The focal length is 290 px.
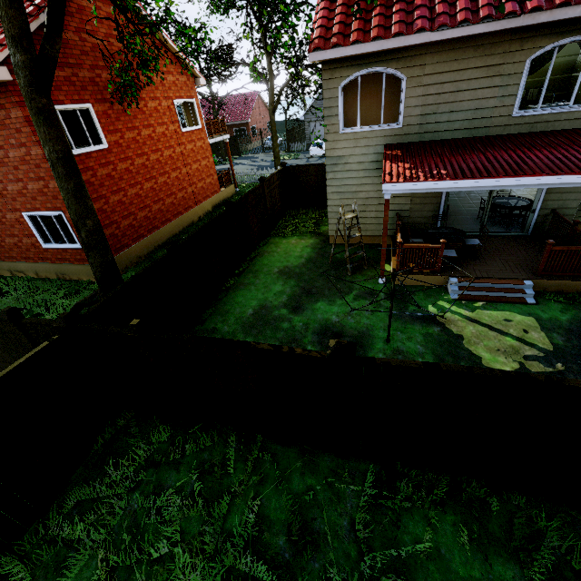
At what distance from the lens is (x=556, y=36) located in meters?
7.41

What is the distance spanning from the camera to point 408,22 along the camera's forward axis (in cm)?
786

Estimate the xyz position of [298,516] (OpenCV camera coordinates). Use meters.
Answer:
(0.11, 3.25, 4.18)

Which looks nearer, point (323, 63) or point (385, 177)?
point (385, 177)

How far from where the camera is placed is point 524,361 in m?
6.17

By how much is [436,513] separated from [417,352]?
3.19 meters

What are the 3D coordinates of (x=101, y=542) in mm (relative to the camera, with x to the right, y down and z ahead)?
(-2744, 3652, 4211)

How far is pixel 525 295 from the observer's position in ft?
25.7

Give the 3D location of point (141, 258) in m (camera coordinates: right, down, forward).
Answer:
(-6.63, -1.43, 12.89)

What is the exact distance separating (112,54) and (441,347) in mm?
14348

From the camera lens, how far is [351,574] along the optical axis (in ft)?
12.3

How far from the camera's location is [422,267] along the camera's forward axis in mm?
9086

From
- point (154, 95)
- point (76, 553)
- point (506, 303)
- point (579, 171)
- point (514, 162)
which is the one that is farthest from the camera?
point (154, 95)

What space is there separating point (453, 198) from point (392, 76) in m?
6.22

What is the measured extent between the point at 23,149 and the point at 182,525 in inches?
449

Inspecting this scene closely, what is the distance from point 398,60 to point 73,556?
42.7ft

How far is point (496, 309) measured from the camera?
25.1 ft

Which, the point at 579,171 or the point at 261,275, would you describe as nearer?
the point at 579,171

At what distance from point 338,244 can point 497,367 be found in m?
7.28

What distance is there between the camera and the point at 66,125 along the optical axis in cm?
968

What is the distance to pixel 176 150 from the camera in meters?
14.7

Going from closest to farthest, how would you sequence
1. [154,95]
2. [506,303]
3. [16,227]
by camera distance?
[506,303], [16,227], [154,95]
